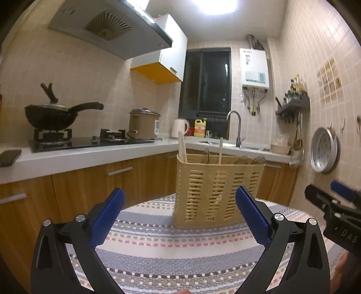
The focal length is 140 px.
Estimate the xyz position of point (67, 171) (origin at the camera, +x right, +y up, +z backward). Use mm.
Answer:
(-339, -61, -309)

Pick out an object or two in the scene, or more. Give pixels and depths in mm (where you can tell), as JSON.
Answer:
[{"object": "beige slotted utensil basket", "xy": [216, 192], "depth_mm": 252}, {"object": "kitchen counter", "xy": [90, 156], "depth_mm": 392}, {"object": "rice cooker", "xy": [143, 124], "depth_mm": 1071}, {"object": "striped cloth", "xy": [180, 249], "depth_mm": 203}, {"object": "kettle", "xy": [179, 127]}, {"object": "wok", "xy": [52, 115]}]

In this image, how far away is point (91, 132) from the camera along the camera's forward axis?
924 mm

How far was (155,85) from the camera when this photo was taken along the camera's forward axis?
1.584 meters

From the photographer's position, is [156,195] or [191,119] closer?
[156,195]

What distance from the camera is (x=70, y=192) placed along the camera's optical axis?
33.0 cm

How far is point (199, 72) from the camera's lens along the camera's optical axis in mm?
1731

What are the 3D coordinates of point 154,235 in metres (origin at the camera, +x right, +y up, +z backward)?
(-0.051, -0.166, -0.232)

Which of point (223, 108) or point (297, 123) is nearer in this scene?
point (297, 123)

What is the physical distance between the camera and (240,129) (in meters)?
1.548

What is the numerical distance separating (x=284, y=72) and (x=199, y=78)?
115.1 centimetres

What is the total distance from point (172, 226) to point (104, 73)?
119.8 cm

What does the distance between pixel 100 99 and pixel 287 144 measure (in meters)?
1.693

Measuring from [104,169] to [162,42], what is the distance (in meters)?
0.967

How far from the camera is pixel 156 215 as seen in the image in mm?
301

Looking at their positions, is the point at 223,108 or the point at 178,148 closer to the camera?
the point at 178,148

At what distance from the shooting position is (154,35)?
0.720 m

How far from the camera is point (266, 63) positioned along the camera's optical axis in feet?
3.918
